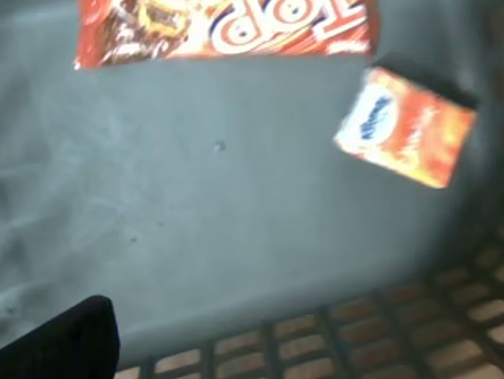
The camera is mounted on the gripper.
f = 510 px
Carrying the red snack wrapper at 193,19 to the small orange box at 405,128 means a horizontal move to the right in the frame.
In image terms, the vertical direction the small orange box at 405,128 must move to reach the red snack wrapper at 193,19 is up.
